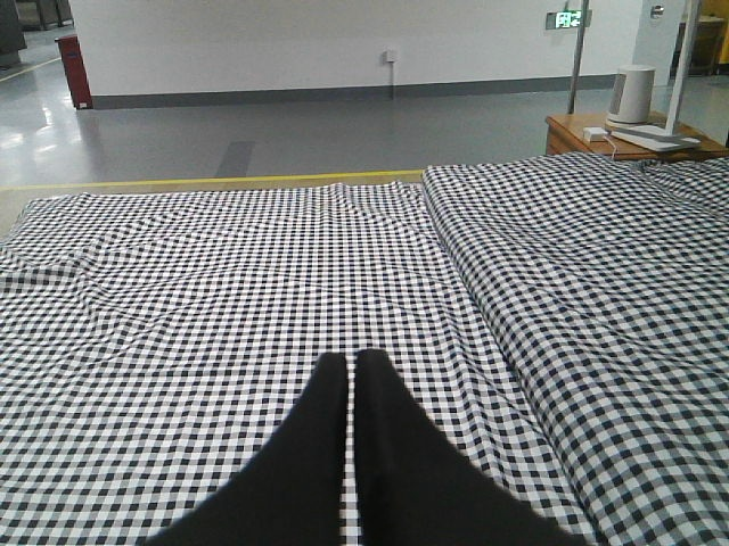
depth at the spot at column 637, row 487	53.7 centimetres
camera-nearest of the spot at column 334, row 256 and the spot at column 236, row 348	the spot at column 236, row 348
the spot at column 236, row 348 / the spot at column 158, row 216 distance	59.2 centimetres
nearer of the spot at column 160, row 425 and the spot at column 499, row 346	the spot at column 160, row 425
